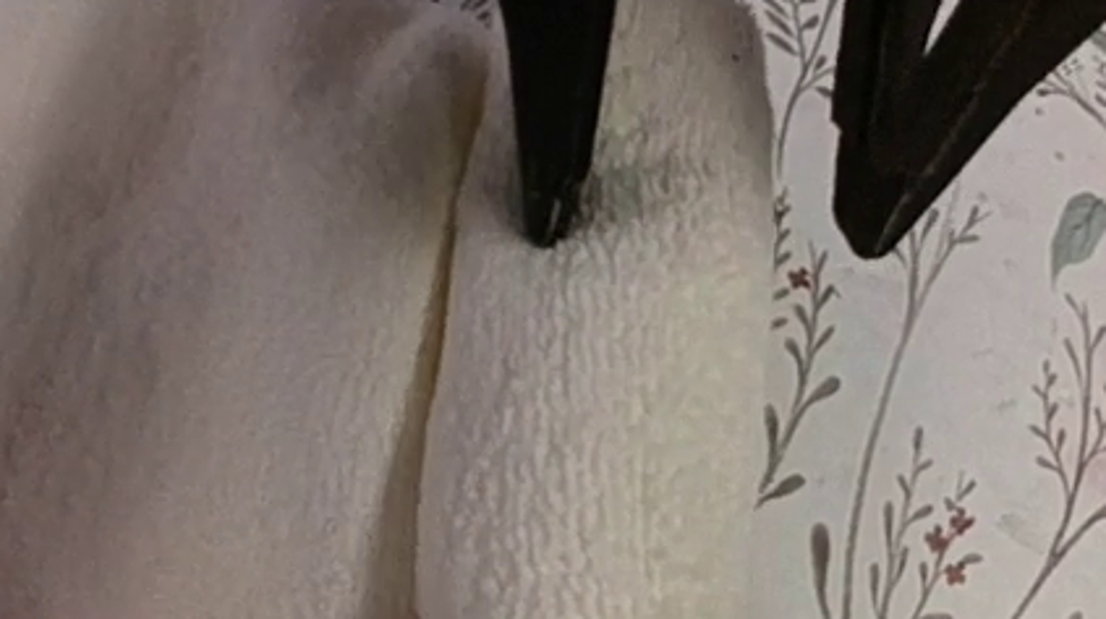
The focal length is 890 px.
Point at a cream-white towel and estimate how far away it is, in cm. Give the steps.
Location: (597, 434)
Opposite edges: (430, 440), (756, 462)
Size in the image = √((756 - 430)² + (462 - 440)²) = 327 px
Actual size ≈ 4.1 cm
Depth = focal length × actual size / size in the image = 890 × 4.1 / 327 = 11.2 cm
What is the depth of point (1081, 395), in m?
0.15
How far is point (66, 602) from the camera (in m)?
0.10
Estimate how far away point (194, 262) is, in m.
0.12
